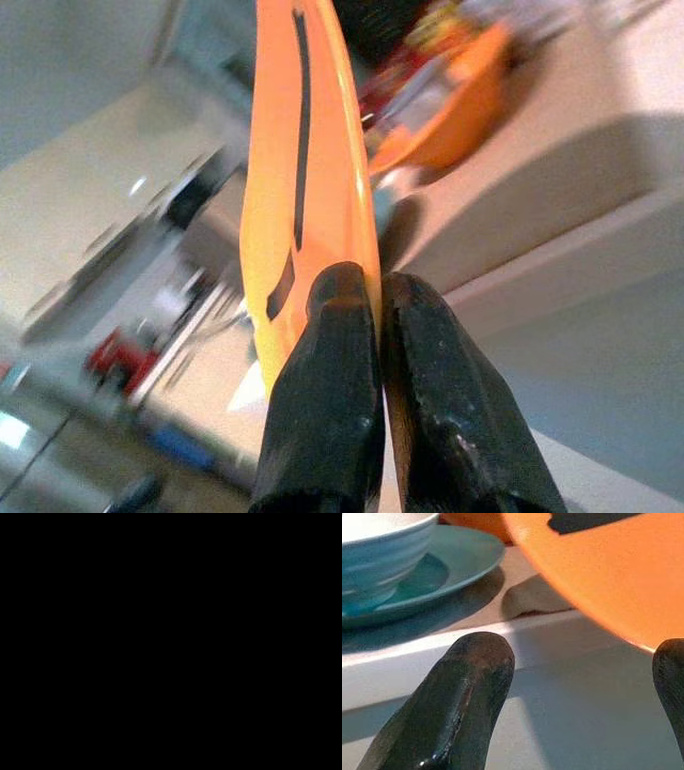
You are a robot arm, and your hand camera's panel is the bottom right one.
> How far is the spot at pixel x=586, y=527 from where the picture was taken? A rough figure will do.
8 in
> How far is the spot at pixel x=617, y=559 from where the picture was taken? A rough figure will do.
7 in
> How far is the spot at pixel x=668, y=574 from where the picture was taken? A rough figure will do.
7 in
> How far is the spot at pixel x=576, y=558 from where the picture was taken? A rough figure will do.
7 in
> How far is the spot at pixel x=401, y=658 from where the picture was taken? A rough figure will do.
10 in
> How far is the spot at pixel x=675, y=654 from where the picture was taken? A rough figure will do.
3 in
